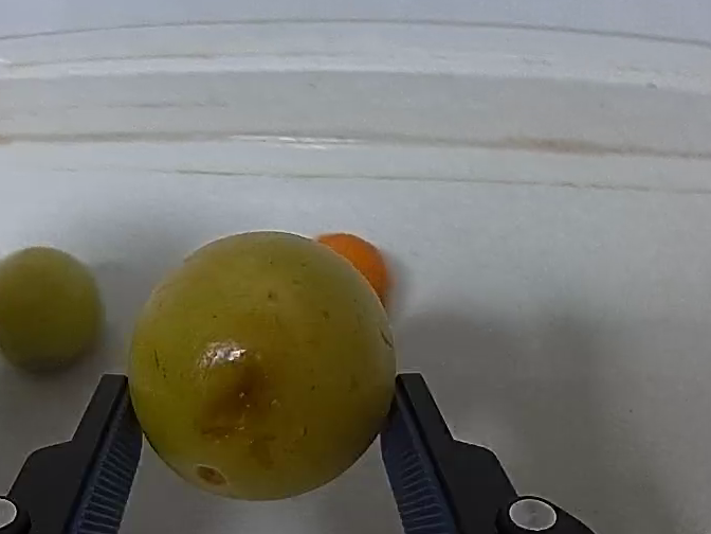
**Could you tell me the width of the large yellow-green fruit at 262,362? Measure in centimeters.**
4.4

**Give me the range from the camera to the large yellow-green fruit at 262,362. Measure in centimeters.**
9.2

